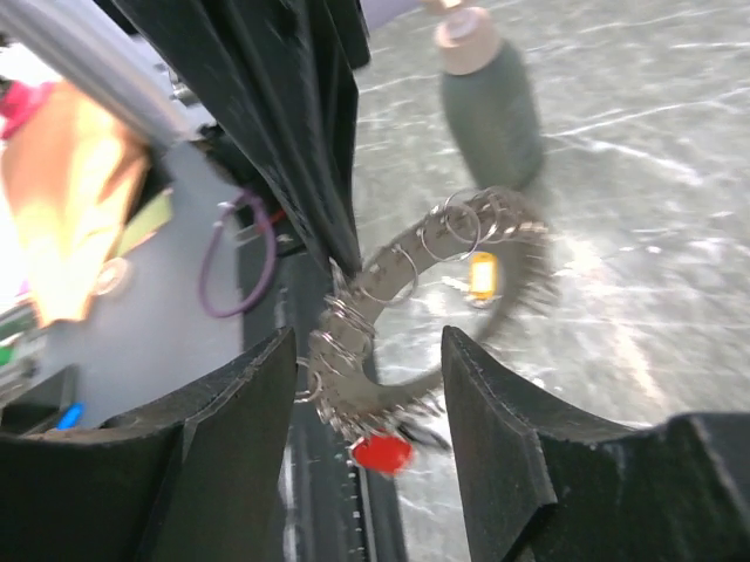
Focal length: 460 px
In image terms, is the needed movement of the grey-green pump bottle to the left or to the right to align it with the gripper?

Left

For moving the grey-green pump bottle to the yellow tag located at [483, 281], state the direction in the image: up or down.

Down

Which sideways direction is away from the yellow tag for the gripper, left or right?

Left

